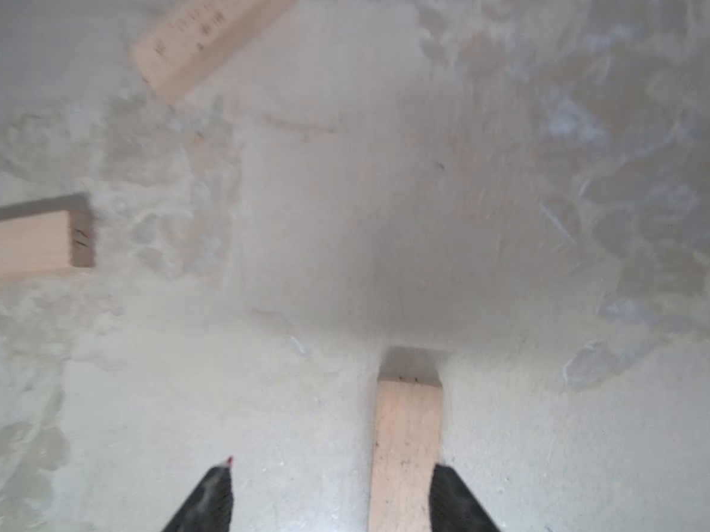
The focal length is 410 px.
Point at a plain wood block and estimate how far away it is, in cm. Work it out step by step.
Pixel: (33, 245)
Opposite edges: (7, 219), (17, 277)
Size in pixels = √((17 - 7)² + (277 - 219)²) = 59 px
True size ≈ 2.6 cm
Depth = focal length · true size / size in pixels = 410 · 2.6 / 59 = 18.1 cm
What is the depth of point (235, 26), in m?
0.177
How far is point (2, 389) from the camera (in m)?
0.200
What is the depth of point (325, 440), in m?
0.170
